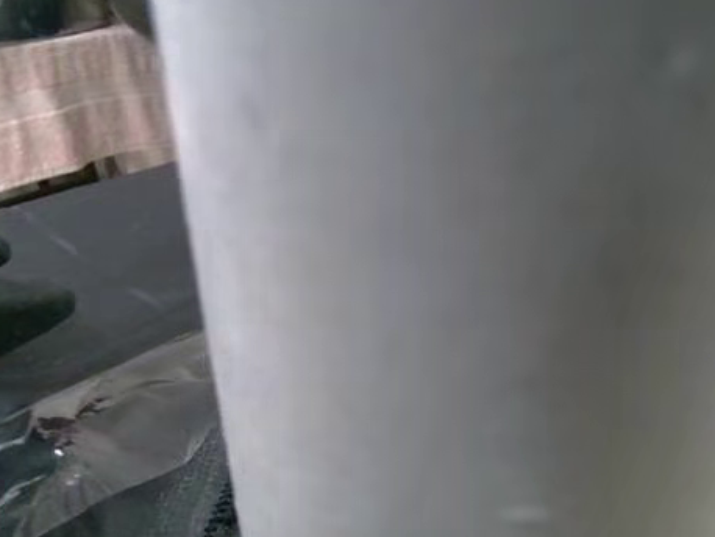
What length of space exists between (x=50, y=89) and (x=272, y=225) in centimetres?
110.6

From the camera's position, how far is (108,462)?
0.600 ft

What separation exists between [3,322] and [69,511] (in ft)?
0.24

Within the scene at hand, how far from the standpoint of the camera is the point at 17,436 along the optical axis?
19.3 centimetres

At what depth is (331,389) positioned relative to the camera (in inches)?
2.06

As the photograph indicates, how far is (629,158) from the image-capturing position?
1.69 inches

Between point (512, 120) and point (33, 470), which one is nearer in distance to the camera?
point (512, 120)

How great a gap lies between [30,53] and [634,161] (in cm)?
110.7

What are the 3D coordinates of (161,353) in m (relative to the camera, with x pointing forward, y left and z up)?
(0.232, 0.071, -0.031)

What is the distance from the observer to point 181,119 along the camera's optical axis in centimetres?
5.4

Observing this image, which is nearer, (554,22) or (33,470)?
(554,22)

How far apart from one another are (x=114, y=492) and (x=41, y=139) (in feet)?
3.27

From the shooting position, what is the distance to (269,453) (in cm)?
5.8

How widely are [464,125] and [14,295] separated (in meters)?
0.21

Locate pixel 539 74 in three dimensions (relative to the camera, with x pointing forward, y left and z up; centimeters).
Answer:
(4.2, -1.2, 1.3)

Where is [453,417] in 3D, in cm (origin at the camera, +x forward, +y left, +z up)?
(4.9, -0.8, -1.2)

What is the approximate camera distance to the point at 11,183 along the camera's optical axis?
3.373ft

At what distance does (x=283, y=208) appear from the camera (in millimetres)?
49

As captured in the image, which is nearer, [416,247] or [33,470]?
[416,247]

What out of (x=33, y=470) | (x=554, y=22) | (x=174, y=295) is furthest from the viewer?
(x=174, y=295)

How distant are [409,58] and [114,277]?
0.27 m

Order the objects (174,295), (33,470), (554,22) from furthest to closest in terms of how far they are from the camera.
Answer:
(174,295), (33,470), (554,22)

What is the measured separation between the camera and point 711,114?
1.68 inches
